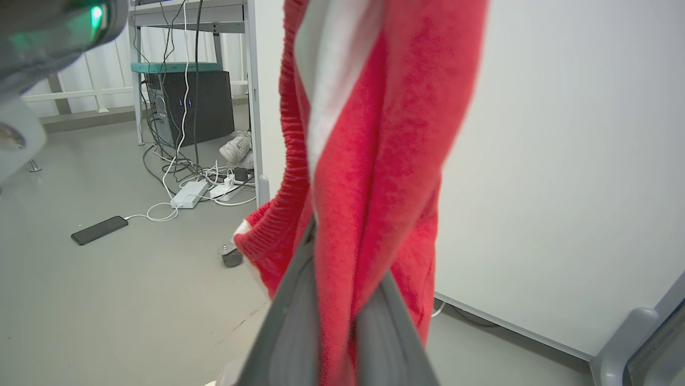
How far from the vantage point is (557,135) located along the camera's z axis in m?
0.442

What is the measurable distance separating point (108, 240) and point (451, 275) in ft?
3.660

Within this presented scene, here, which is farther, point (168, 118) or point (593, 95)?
point (168, 118)

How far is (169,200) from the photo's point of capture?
3.734ft

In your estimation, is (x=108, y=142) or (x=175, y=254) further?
(x=108, y=142)

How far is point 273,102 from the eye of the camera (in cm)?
73.4

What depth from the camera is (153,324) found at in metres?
0.632

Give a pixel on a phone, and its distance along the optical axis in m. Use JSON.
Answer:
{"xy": [98, 230], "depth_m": 0.928}

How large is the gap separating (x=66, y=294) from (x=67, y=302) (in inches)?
1.32

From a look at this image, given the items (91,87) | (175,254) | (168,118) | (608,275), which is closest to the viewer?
(608,275)

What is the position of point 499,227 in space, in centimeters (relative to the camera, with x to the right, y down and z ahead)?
(33.7, 7.6, 54.7)

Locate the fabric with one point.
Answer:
[374,160]

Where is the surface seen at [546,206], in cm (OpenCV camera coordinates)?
(39.5, 2.8, 48.9)

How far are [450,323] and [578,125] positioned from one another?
0.548 m

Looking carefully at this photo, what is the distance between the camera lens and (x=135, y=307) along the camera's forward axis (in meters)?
0.668

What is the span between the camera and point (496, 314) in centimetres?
62.1

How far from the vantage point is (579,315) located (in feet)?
1.727

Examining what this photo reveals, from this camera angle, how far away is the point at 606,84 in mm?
387

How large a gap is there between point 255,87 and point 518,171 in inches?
26.94

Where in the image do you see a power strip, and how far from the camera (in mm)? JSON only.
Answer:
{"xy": [188, 194], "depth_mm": 1162}
